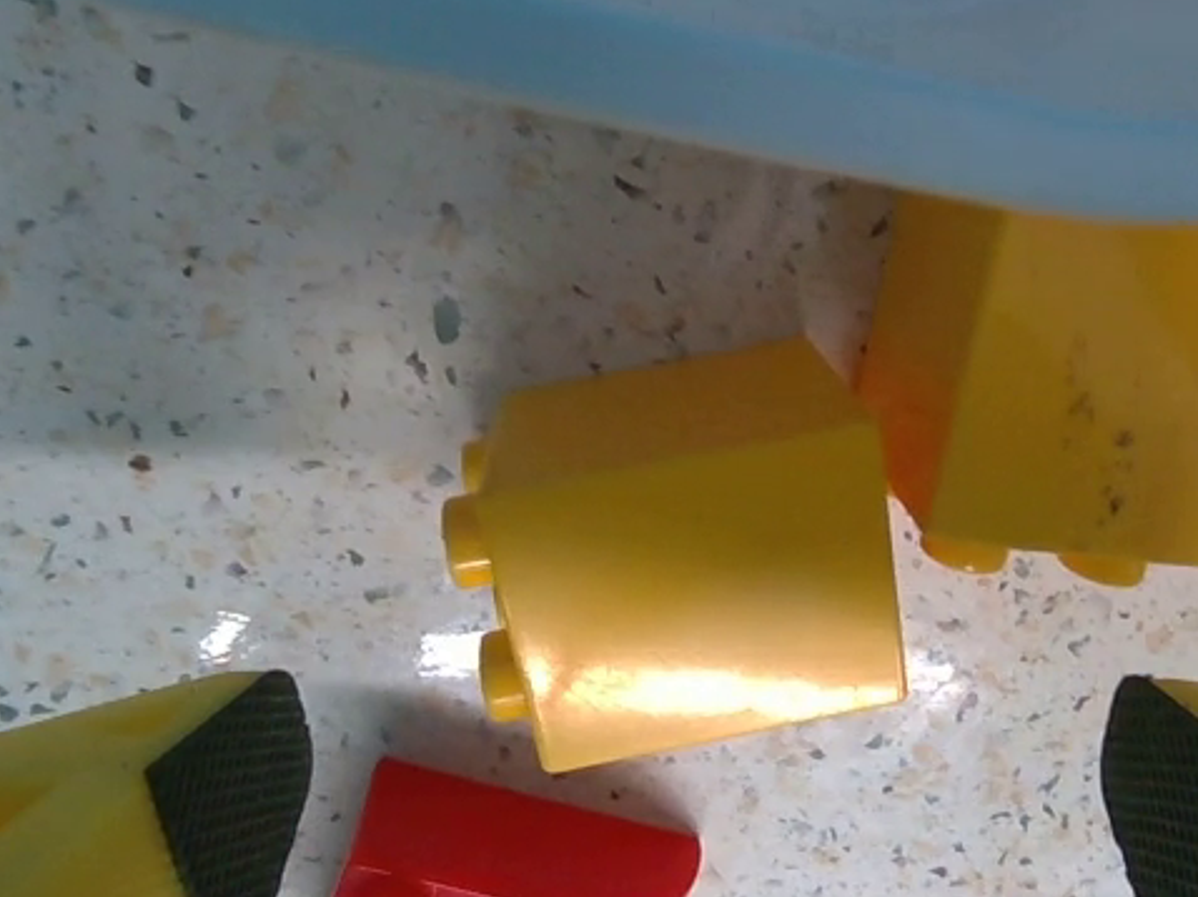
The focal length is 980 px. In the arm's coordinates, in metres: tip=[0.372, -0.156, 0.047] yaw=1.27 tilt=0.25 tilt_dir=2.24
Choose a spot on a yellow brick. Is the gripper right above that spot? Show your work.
Yellow brick: at (680, 559)
Where the gripper would land: (699, 702)
Offset right in the picture ≈ -0.002 m
Offset up in the picture ≈ 0.016 m
Picture right, in the arm's axes = (cos(yaw), sin(yaw)) = (cos(1.27), sin(1.27)) = (0.296, 0.955)
Picture up, in the arm's axes = (-sin(yaw), cos(yaw)) = (-0.955, 0.296)
Move = offset right * picture right + offset up * picture up = -0.002 * (0.296, 0.955) + 0.016 * (-0.955, 0.296) = (-0.016, 0.003) m
New position = tip + move = (0.372, -0.156) + (-0.016, 0.003) = (0.356, -0.153) m
Distance to move = sqrt((-0.016)^2 + 0.003^2) = 0.016 m
Lined up (within 0.02 m)? 0.016 < 0.02, so yes
